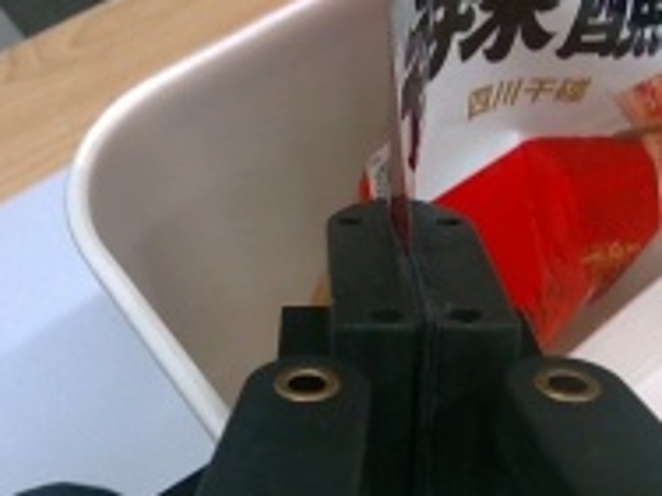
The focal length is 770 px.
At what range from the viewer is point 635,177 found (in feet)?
0.53

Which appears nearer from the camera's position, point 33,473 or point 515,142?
point 515,142

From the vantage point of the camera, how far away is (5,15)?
1.35m

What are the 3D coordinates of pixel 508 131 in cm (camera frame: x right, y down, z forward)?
(3.4, -2.2, 14.6)

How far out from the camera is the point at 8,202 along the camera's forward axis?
23.8 cm

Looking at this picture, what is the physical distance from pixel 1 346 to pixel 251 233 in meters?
0.09

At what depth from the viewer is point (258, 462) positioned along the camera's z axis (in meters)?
0.07

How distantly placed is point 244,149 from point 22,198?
12.3cm

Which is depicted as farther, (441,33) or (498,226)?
(498,226)

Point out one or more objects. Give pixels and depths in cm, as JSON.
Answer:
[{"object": "white tray", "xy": [198, 198], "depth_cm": 14.2}, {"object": "red sauce packet", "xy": [575, 75], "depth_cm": 14.4}]

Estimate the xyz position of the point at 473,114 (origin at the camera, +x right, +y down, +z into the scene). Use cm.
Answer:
(2.6, -2.4, 13.9)

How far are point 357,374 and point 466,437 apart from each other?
0.02m

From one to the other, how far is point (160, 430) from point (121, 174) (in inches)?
3.41

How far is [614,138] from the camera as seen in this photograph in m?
0.16

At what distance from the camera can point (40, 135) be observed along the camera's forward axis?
11.09 inches

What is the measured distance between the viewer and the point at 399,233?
10.6cm

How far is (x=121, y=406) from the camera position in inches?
7.60

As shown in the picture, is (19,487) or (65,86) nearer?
(19,487)
